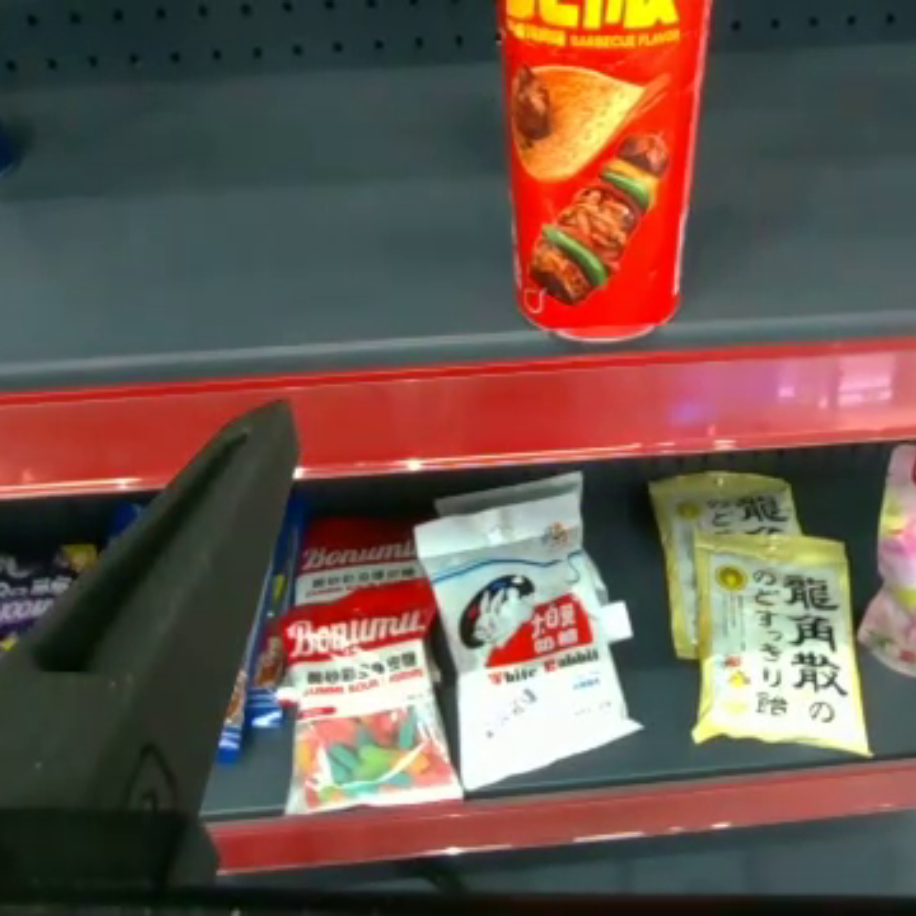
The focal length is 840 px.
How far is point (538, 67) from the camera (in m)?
0.249
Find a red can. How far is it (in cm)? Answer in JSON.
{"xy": [604, 153], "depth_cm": 26.0}
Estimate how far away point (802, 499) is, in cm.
80.2
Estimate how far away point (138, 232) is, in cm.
39.4
